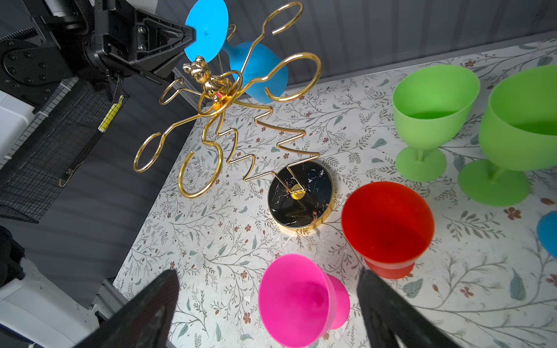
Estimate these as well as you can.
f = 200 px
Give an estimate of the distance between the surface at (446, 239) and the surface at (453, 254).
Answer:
0.021 m
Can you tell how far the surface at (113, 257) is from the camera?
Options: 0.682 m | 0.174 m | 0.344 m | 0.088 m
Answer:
0.682 m
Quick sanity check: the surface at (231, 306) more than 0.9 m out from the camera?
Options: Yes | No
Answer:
No
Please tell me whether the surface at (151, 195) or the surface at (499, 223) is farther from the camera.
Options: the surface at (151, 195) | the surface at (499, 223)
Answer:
the surface at (151, 195)
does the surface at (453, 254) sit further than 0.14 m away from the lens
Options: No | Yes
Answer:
Yes
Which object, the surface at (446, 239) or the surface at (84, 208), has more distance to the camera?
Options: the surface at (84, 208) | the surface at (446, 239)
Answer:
the surface at (84, 208)
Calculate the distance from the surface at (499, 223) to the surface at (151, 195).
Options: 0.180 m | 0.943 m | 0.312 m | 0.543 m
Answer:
0.943 m
